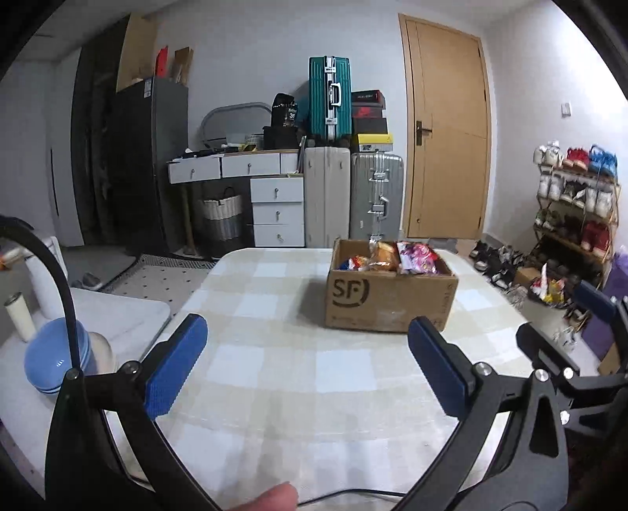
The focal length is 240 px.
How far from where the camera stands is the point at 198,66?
5.041 ft

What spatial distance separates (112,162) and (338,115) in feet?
6.000

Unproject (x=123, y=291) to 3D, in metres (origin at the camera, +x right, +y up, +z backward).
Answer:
(-1.259, -0.305, -1.256)

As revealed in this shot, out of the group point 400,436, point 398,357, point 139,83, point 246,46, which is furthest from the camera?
point 246,46

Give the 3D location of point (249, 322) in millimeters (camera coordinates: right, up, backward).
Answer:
(-107, -131, -397)

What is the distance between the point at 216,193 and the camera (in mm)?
1727

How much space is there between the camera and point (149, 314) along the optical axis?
50.6 cm

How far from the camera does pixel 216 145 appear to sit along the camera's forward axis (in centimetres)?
175.8

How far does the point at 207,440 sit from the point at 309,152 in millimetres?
1590

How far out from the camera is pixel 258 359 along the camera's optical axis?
0.320 m

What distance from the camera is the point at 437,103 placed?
177.7 centimetres

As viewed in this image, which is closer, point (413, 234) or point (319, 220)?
point (319, 220)

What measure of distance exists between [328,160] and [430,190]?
115.4 cm

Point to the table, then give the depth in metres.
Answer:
[275,315], 0.419 metres

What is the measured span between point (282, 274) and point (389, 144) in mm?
1513

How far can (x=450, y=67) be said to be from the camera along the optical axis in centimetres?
161.2

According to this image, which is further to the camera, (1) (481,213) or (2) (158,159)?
(1) (481,213)

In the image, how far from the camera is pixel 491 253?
159.2 cm
